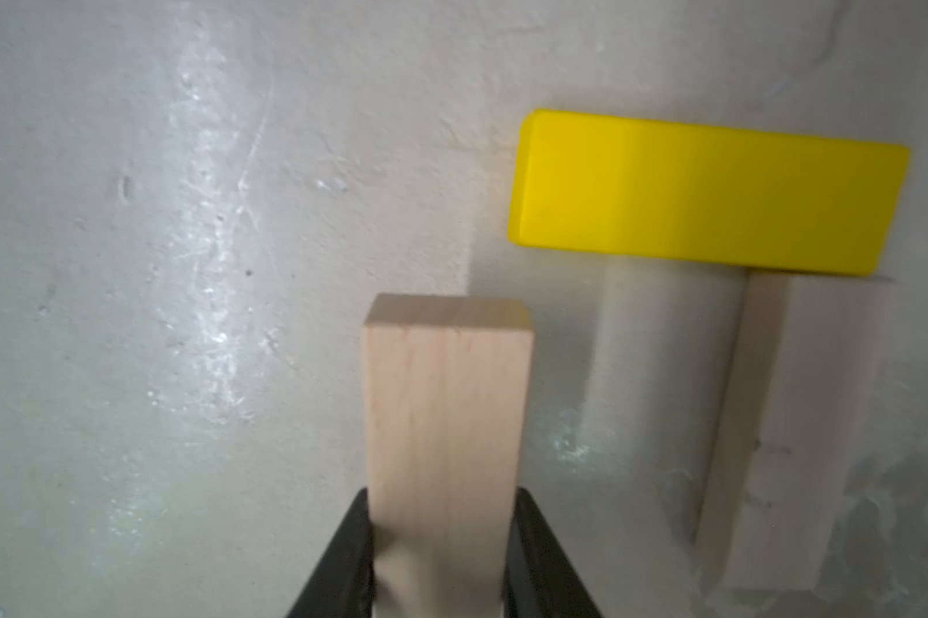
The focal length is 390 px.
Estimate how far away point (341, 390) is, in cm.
11.6
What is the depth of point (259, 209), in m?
0.105
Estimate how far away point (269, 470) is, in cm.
12.0
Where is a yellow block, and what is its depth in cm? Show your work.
Pixel: (635, 187)
Endpoints: (516, 175), (892, 213)
Apparent span = √((892 − 516)² + (213 − 175)²) = 378 px
True span ≈ 9.3 cm
Depth = focal length × true span ÷ apparent span = 390 × 9.3 ÷ 378 = 9.6 cm
